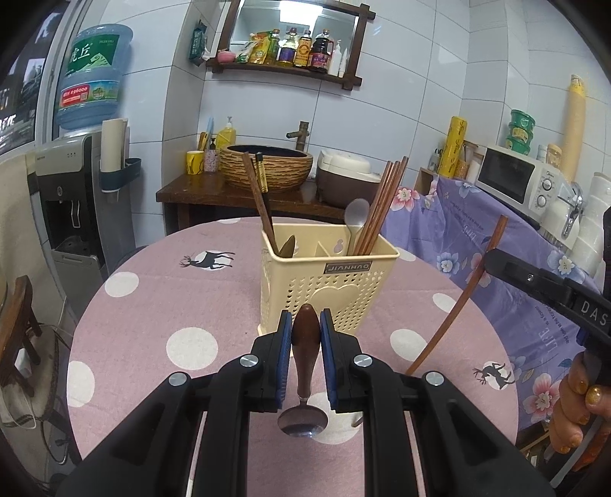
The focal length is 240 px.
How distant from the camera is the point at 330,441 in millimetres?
190

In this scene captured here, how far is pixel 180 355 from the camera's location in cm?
24.4

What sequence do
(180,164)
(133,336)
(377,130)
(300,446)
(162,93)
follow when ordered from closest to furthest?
(300,446) < (133,336) < (162,93) < (180,164) < (377,130)

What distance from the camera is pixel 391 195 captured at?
10.96 inches

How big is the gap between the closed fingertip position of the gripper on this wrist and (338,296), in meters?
0.117

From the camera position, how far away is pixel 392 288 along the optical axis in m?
0.453

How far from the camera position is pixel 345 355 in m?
0.083

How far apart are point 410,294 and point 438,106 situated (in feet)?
4.165

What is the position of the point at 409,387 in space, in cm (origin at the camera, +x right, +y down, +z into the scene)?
(3.6, 4.6, 6.7)

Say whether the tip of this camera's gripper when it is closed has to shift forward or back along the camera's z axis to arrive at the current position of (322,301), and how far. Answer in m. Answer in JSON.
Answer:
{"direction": "forward", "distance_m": 0.108}

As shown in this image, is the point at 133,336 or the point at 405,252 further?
the point at 405,252

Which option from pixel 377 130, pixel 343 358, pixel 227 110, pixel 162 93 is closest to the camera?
pixel 343 358

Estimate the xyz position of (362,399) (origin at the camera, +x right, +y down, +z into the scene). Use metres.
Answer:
(0.018, 0.046, 0.064)

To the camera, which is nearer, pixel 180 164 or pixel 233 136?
pixel 180 164

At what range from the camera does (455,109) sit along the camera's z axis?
40.45 inches

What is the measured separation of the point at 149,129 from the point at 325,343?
938 mm

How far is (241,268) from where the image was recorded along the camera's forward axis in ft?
1.392

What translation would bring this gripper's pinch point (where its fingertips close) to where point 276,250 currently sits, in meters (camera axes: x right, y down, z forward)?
(-0.031, -0.041, 0.115)

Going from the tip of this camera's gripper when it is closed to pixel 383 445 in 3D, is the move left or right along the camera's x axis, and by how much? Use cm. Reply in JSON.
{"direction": "right", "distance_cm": 1.9}

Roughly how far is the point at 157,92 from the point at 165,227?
0.551 metres

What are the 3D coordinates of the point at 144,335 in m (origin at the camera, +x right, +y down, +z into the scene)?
(-0.220, 0.107, 0.251)

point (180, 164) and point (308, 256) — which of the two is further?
point (180, 164)

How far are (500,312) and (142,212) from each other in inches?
56.22

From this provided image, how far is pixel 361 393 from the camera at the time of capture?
0.065m

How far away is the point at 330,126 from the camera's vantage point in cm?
107.5

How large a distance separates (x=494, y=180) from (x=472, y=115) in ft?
1.692

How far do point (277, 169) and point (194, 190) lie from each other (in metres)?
0.308
